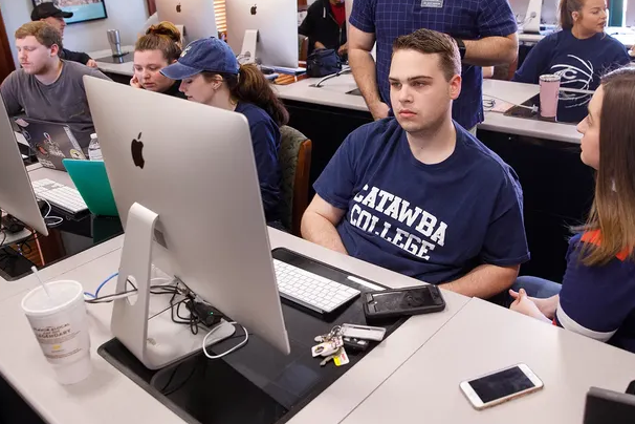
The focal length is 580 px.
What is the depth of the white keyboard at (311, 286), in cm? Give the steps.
Edge pixels: (272, 262), (359, 294)
Physical size across the view ≈ 20.6 cm
Size in the image = √((359 - 272)² + (294 - 262)²) = 93 px
Depth = focal length × physical size / size in the image = 580 × 20.6 / 93 = 128.5 cm
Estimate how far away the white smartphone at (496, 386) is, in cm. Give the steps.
Edge pixels: (466, 398), (536, 375)
Physical size across the view ≈ 12.5 cm
Size in the image = √((536 - 466)² + (398 - 375)²) = 74 px
Depth = focal length × physical size / size in the image = 580 × 12.5 / 74 = 98.0 cm
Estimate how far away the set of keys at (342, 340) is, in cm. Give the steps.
Edge pixels: (320, 363), (385, 328)
Physical size across the view ≈ 14.4 cm
Size in the image = √((385 - 320)² + (363 - 328)²) = 74 px
Depth = focal length × physical size / size in the image = 580 × 14.4 / 74 = 112.9 cm
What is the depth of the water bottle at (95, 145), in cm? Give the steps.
Edge pixels: (92, 133), (96, 161)
Physical size across the view ≈ 9.4 cm
Size in the image = √((96 - 92)² + (161 - 133)²) = 28 px
Depth = focal length × physical size / size in the image = 580 × 9.4 / 28 = 194.7 cm
